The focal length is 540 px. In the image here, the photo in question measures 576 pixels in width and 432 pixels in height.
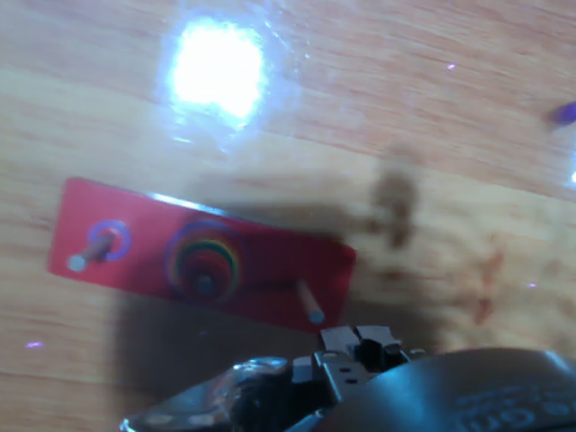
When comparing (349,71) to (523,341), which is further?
(523,341)

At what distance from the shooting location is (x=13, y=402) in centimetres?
37.4

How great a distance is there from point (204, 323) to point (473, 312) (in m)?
0.184

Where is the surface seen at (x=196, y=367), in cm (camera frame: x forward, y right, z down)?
(37.5, -6.4, 10.6)

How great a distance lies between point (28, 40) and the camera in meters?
0.339

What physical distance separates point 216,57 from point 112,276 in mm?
161

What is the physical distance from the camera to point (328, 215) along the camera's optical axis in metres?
0.365

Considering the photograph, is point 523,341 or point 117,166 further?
point 523,341

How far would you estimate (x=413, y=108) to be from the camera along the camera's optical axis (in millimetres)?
358

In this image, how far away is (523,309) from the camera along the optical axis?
38.0cm

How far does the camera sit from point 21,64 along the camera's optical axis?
13.42 inches

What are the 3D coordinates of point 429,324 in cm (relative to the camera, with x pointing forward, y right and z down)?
(37.9, 9.7, 7.5)

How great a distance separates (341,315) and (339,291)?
17 mm

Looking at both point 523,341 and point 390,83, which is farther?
point 523,341

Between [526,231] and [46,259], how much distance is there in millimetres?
323

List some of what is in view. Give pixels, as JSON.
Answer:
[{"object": "small purple ring", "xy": [105, 240]}]

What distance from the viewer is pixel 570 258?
0.377 metres

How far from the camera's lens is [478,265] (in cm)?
37.5
